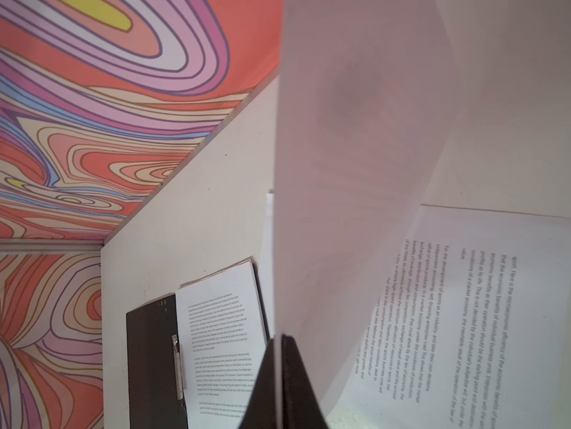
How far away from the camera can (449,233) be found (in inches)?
8.76

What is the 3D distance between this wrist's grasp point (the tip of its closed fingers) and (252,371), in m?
0.30

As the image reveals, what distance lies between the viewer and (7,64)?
1.014ft

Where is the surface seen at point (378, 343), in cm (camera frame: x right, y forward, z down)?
(9.5, 25.1, 12.4)

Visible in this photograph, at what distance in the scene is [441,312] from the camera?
0.22 m

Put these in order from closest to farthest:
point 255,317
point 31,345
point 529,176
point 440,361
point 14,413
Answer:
point 529,176 → point 440,361 → point 255,317 → point 14,413 → point 31,345

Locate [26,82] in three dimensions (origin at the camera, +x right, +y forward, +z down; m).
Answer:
(-0.372, 0.334, -0.179)

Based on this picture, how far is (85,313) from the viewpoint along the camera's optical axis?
75.2 cm

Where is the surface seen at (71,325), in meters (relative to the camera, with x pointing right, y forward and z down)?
(-0.657, 0.719, 0.319)

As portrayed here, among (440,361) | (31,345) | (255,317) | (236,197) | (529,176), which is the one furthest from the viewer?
(31,345)

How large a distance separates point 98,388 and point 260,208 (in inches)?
31.54

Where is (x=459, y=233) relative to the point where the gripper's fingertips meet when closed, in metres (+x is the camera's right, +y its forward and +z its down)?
(0.158, 0.124, -0.035)

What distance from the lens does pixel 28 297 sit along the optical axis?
67.2 centimetres

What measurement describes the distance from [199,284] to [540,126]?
1.558ft

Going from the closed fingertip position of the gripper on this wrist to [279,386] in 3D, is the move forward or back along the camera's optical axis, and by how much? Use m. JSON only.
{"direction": "back", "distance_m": 0.025}

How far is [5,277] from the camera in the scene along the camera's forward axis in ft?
2.14

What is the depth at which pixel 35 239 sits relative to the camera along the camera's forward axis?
2.329ft

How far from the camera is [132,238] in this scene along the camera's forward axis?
65.3 centimetres

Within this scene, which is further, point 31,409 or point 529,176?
point 31,409

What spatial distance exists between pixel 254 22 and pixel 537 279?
0.41m

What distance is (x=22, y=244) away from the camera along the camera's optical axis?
2.231 ft

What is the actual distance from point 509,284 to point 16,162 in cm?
76.3

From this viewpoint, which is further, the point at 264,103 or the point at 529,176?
the point at 264,103

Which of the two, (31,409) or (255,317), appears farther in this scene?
(31,409)

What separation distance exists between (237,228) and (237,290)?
0.09 m

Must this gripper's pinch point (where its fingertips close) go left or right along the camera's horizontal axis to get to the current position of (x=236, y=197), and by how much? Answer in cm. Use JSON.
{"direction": "left", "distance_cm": 8.0}

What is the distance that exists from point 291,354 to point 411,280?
0.20 m
